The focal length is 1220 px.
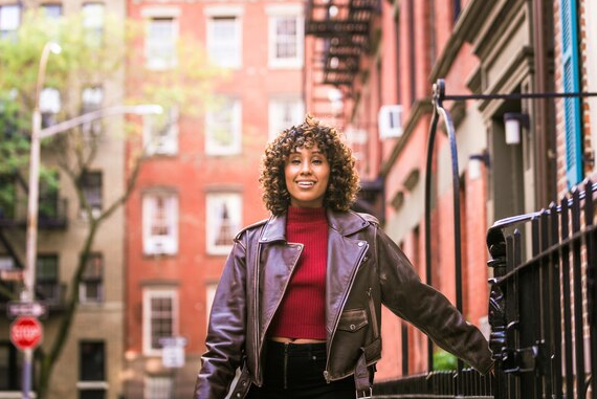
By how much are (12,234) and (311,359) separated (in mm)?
42639

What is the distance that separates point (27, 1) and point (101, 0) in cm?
285

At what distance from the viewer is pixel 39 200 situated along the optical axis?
45.9 metres

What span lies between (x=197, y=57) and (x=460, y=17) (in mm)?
29044

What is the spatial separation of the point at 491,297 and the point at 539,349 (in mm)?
837

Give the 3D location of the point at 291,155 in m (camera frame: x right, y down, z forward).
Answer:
(-0.03, -0.18, 5.08)

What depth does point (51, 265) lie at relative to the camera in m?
45.9

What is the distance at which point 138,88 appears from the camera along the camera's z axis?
4521 centimetres

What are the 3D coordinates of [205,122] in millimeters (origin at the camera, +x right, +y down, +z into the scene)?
(-3499, -2926, 46119)

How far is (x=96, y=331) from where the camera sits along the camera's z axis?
147 ft

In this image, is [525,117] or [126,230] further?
[126,230]

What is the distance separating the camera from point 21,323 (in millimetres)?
28432

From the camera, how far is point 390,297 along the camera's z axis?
16.4 ft

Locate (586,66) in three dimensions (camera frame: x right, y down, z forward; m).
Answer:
(2.06, -0.95, 8.72)

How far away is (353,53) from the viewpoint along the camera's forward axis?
2755 cm

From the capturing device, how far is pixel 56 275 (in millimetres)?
45801

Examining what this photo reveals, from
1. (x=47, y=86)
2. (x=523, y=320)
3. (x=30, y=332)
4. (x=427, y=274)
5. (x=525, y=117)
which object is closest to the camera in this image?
(x=523, y=320)

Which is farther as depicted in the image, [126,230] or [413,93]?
[126,230]

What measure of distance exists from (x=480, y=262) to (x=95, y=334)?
109ft

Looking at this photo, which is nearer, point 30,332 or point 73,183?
point 30,332

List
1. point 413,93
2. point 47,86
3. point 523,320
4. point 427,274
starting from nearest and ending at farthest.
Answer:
point 523,320
point 427,274
point 413,93
point 47,86

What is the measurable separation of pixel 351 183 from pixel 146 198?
1631 inches

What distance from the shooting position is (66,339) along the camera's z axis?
44.4 meters
